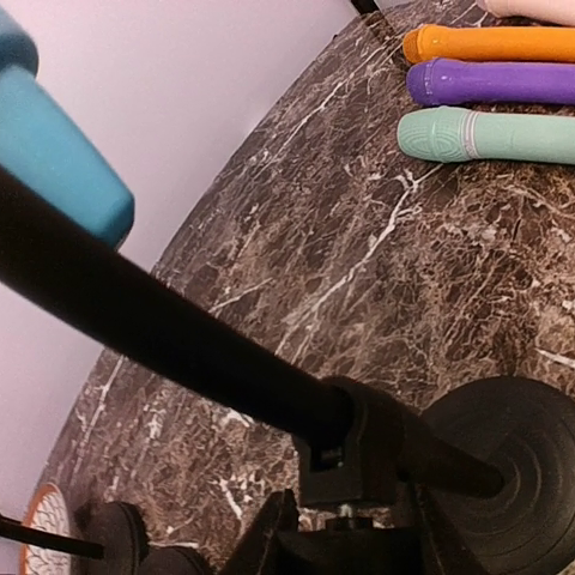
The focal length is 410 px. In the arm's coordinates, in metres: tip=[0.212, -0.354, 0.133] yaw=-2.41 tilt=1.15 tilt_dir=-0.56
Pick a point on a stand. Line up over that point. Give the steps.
Stand: at (507, 452)
Spot straight below the gripper: (470, 521)
Offset right in the image ≈ 0.021 m
Offset up in the image ≈ 0.029 m
Image right, in the arm's axes = (cos(yaw), sin(yaw)) = (cos(-2.41), sin(-2.41)) = (-0.744, -0.668)
Image up, in the arm's axes = (-sin(yaw), cos(yaw)) = (0.668, -0.744)
Move = offset right × image right + offset up × image up = 0.021 × (-0.744, -0.668) + 0.029 × (0.668, -0.744) = (0.004, -0.036) m
Target = tip + move = (0.212, -0.354) + (0.004, -0.036) = (0.216, -0.390) m
Length of the move = √(0.004² + (-0.036)²) = 0.036 m
Lined up to begin with (within 0.02 m)? 0.036 ≥ 0.02, so no
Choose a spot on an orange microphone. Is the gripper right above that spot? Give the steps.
Orange microphone: at (474, 44)
Spot straight below the gripper: (470, 521)
Offset right in the image ≈ 0.100 m
Offset up in the image ≈ 0.378 m
Image right, in the arm's axes = (cos(yaw), sin(yaw)) = (cos(-2.41), sin(-2.41)) = (-0.744, -0.668)
Image up, in the arm's axes = (-sin(yaw), cos(yaw)) = (0.668, -0.744)
Move = offset right × image right + offset up × image up = 0.100 × (-0.744, -0.668) + 0.378 × (0.668, -0.744) = (0.178, -0.348) m
Target = tip + move = (0.212, -0.354) + (0.178, -0.348) = (0.390, -0.702) m
Length of the move = √(0.178² + (-0.348)²) = 0.391 m
Lined up (within 0.02 m)? 0.391 ≥ 0.02, so no
